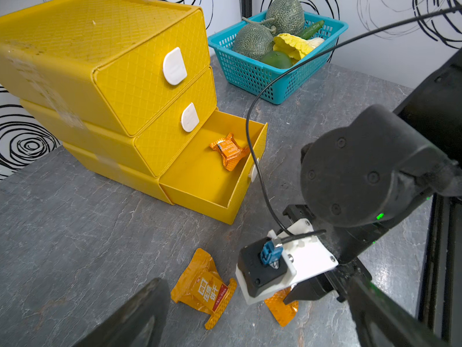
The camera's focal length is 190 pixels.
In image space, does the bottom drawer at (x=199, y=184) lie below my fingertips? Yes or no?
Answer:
No.
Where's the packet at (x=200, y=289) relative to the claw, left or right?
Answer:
Left, as far as I can tell.
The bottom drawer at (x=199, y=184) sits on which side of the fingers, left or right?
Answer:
I'm going with left.
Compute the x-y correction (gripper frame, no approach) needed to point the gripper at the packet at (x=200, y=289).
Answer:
Move the gripper 76 millimetres left and 155 millimetres down.
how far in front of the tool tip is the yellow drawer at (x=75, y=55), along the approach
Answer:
The yellow drawer at (x=75, y=55): 155 millimetres.
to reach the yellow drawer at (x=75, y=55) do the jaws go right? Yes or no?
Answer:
No
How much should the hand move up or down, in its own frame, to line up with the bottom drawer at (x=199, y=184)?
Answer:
You'd move 93 millimetres down.
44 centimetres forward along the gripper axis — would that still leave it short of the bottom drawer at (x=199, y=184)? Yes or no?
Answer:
No
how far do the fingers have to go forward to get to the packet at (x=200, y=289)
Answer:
103 millimetres along the approach axis.
